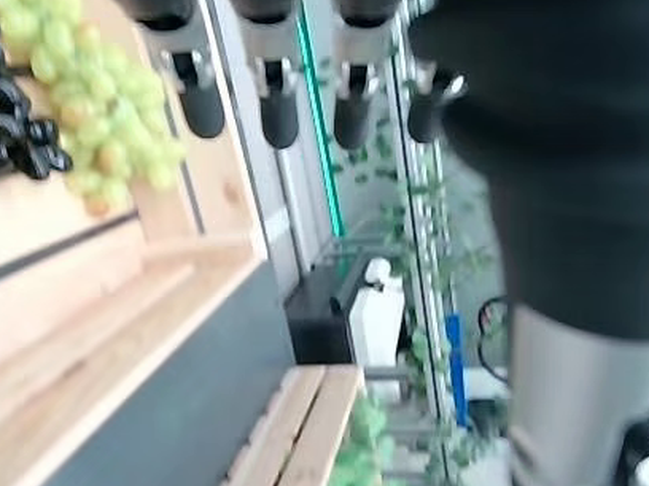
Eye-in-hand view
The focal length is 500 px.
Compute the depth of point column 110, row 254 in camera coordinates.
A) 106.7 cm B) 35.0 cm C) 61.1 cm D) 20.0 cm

B)

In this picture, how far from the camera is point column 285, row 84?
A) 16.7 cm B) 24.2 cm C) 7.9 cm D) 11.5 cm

A)

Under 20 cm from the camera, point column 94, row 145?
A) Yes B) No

B)

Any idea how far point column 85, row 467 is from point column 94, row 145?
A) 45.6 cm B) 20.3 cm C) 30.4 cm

B)

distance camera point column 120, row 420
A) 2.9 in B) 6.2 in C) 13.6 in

C)

